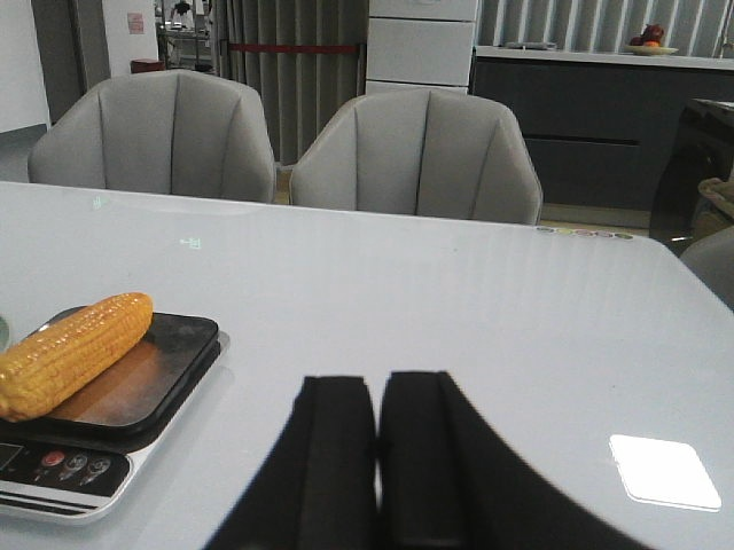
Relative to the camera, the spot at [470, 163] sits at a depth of 1110 mm.
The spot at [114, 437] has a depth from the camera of 347 mm.
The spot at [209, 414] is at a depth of 413 mm.
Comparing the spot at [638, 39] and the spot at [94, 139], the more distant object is the spot at [638, 39].
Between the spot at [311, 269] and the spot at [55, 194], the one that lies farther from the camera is the spot at [55, 194].
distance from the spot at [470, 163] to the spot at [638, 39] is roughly 2535 mm
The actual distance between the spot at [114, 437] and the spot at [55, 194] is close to 683 mm.
